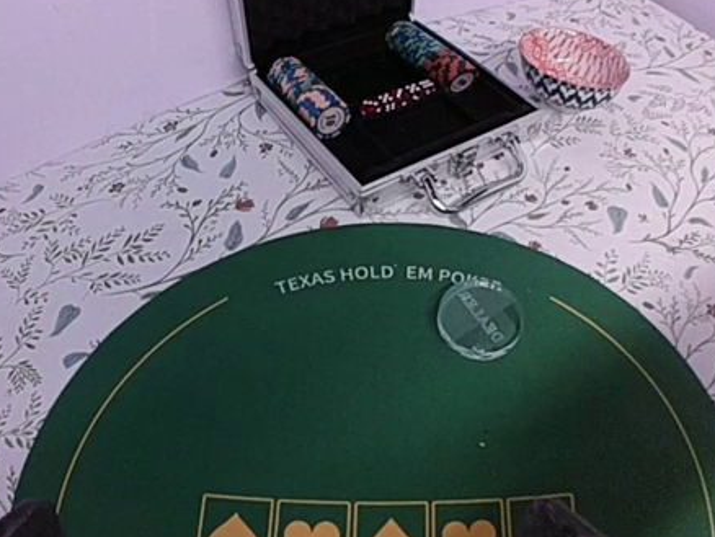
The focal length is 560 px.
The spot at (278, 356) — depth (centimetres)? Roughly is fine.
37 centimetres
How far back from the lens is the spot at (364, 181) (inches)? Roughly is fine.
17 inches
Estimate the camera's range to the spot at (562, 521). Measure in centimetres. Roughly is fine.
9 centimetres
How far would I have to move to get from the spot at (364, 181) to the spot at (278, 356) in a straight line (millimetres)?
150 millimetres
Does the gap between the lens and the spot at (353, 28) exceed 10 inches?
yes
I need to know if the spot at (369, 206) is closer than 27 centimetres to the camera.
no
